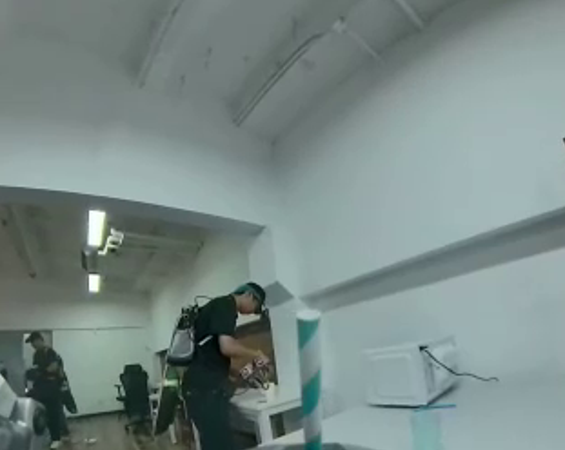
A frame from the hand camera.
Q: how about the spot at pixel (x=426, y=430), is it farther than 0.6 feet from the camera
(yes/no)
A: yes
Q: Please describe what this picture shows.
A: The picture shows an indoor room with pale walls, where a person wearing a cap and a backpack stands at a table, another person is in the left background, and a striped pole and a white box-shaped object with a dark cord are in the foreground.
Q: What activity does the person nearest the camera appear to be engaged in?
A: The person appears to be handling an object at a table.
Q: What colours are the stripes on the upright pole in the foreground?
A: The stripes are teal and white.
